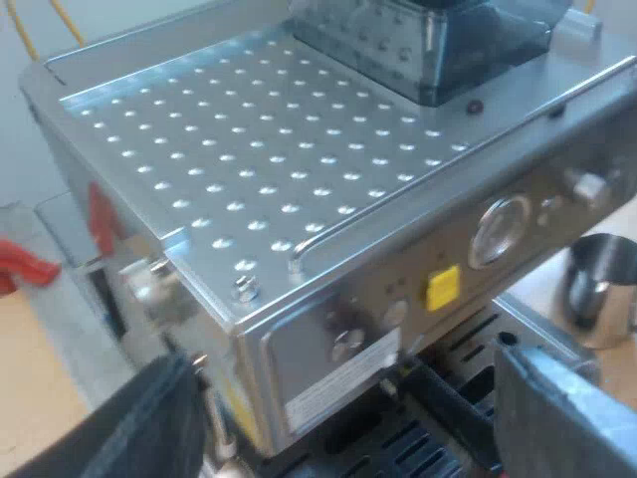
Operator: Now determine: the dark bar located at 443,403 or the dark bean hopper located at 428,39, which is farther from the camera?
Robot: The dark bar.
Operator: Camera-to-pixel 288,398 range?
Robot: About 26.9 centimetres.
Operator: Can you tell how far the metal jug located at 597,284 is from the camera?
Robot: About 56.0 centimetres.
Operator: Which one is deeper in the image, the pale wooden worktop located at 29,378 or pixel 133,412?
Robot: The pale wooden worktop located at 29,378.
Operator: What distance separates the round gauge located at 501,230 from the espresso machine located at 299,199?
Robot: About 11.3 centimetres.
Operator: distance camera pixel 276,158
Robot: About 29.7 centimetres.
